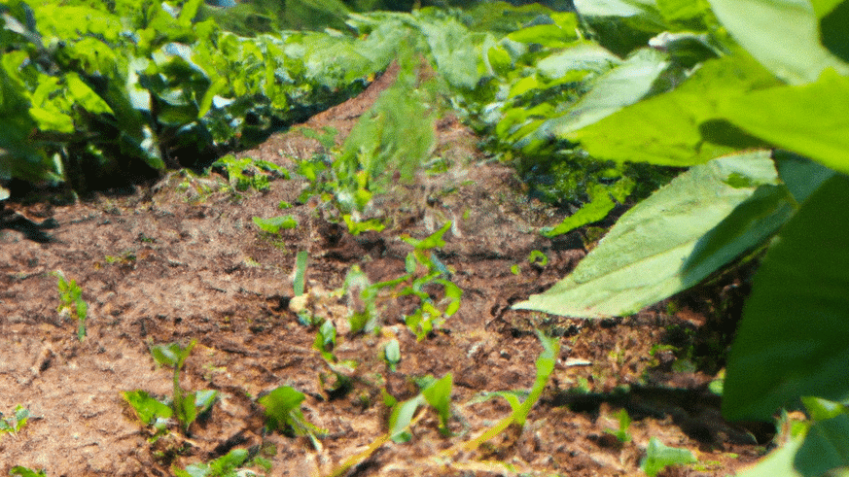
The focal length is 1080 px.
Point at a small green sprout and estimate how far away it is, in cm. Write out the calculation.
Position in the image: (180, 398)
Edges: (163, 428), (178, 344)
Apparent size = sqrt((178 - 163)^2 + (428 - 344)^2) = 85 px
Real size: about 4.6 cm
Depth = focal length * real size / apparent size = 1080 * 4.6 / 85 = 58.4 cm
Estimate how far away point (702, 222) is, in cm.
55.3
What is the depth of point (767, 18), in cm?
47.6
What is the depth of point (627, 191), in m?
0.809
